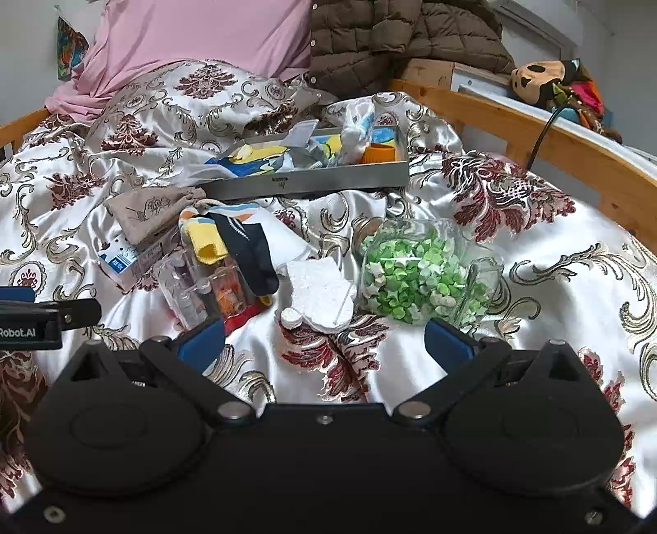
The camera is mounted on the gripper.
Input: Who is nearer to the camera, the surface at x=295, y=25 or the surface at x=336, y=329? Answer in a sentence.
Output: Of the two, the surface at x=295, y=25 and the surface at x=336, y=329, the one nearest the camera is the surface at x=336, y=329.
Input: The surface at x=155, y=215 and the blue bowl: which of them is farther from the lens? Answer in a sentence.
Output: I can't see the blue bowl here.
Input: What is the distance between the camera and the surface at x=361, y=223? A rough figure will do. Answer in a sentence.
Output: The estimated depth of the surface at x=361, y=223 from the camera is 14 inches.
Input: Find a dark sock. Give the pixel, then the depth in inches.
Output: x=249, y=257, 10 inches
Input: Where in the image can you see the grey-brown cloth pouch?
Output: x=154, y=210
